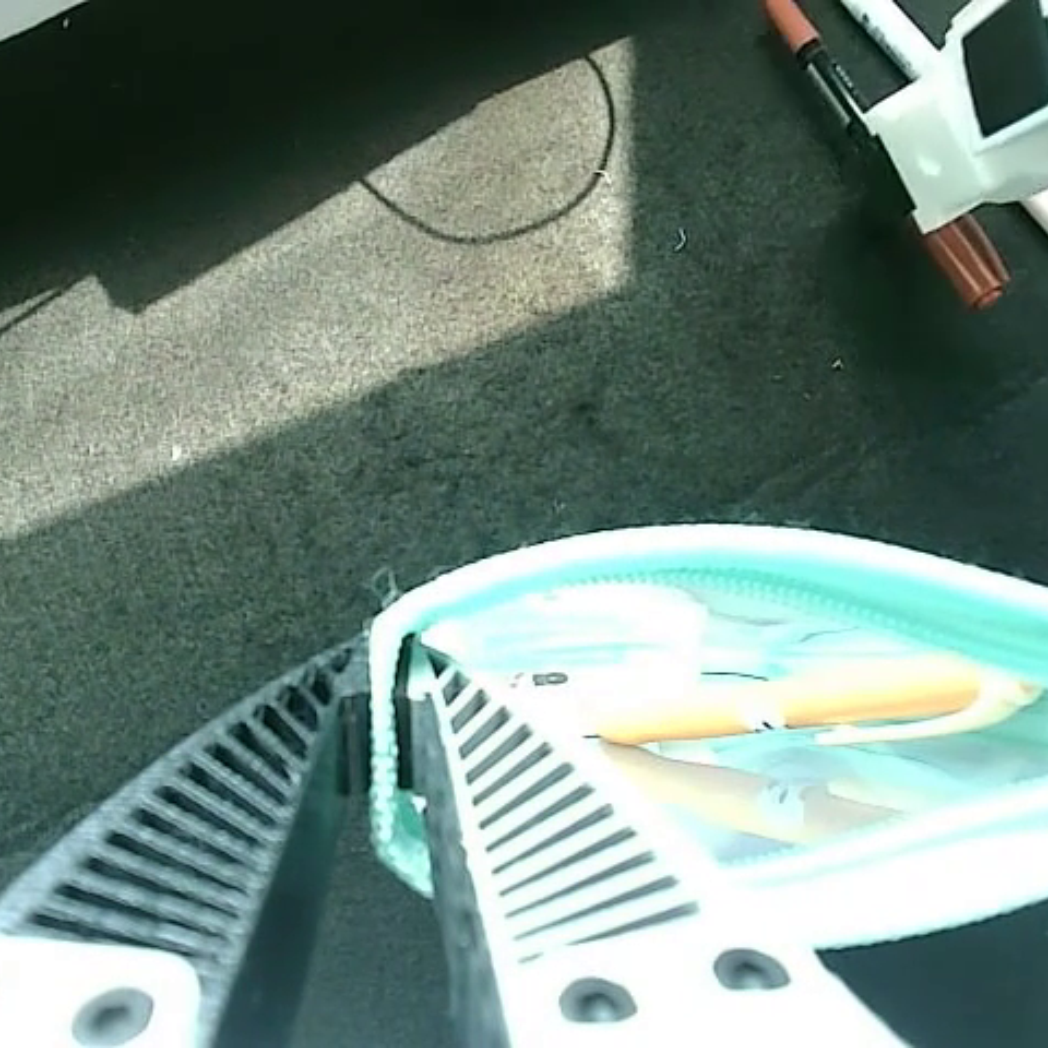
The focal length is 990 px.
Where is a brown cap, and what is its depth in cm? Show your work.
Pixel: (961, 249)
Edge pixels: (947, 276), (992, 246)
Size in pixels = sqrt((992 - 947)**2 + (276 - 246)**2) = 54 px
Real size ~ 1.5 cm
Distance from the camera = focal length * real size / size in pixels = 990 * 1.5 / 54 = 27.5 cm
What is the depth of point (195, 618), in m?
0.287
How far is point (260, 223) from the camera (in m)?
0.289
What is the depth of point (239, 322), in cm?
28.9
